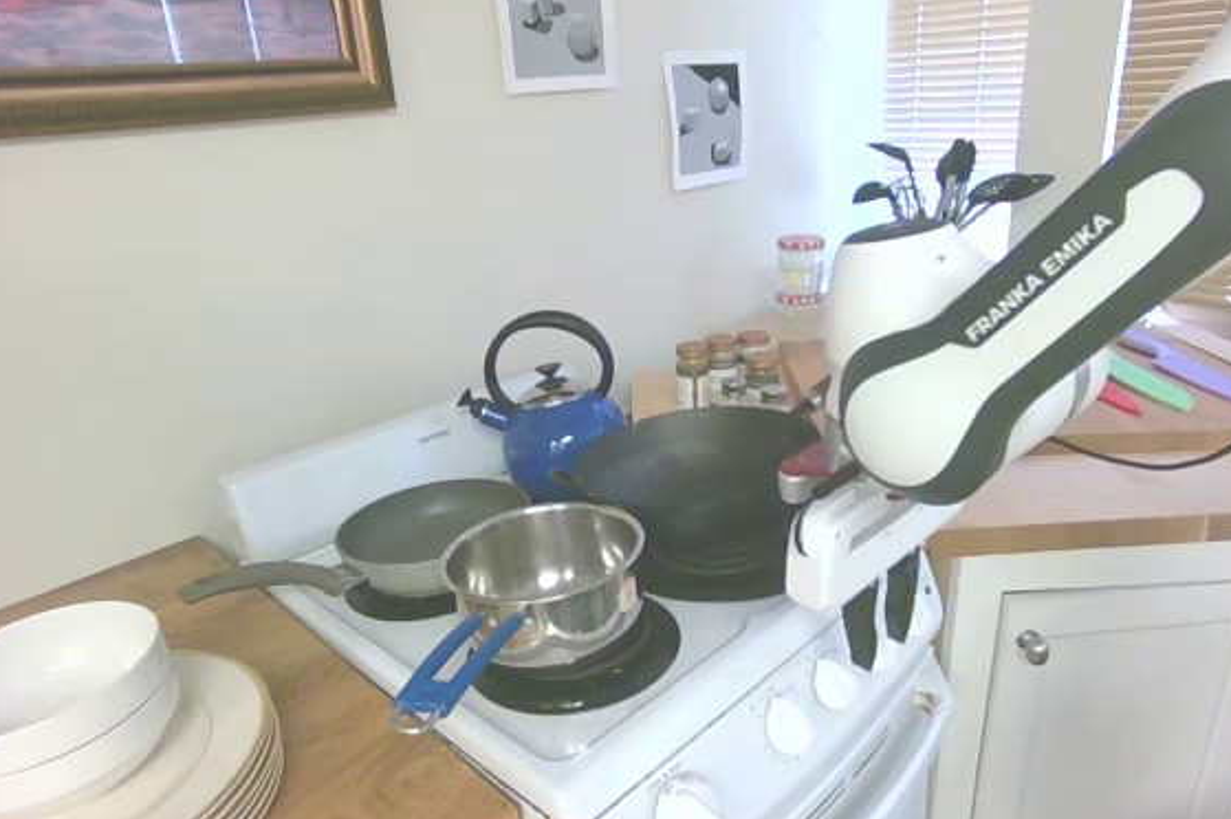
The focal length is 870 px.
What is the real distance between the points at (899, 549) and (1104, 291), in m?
0.31
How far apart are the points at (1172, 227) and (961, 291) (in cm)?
17.5
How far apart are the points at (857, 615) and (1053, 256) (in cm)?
35.6
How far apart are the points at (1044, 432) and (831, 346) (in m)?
0.15
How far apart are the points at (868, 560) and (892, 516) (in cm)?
3.9
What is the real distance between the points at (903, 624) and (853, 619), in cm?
6.2
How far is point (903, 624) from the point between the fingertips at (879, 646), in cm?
2.7
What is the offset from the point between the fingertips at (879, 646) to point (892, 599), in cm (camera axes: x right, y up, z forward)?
1.0, 3.9, -0.3
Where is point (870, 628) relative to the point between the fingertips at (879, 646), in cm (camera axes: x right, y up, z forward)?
-1.9, 2.4, -4.2
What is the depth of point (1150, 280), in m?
0.37
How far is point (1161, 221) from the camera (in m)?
0.36
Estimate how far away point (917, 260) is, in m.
0.54
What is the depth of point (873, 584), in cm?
65.5
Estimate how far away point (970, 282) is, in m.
0.53
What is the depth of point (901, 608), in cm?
70.7
